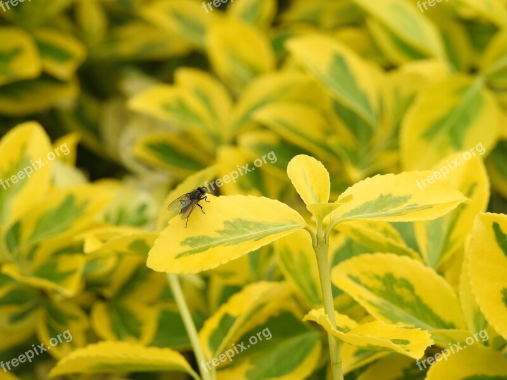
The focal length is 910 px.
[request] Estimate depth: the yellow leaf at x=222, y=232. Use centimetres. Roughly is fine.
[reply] approximately 16 centimetres
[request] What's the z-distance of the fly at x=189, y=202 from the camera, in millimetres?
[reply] approximately 166 millimetres
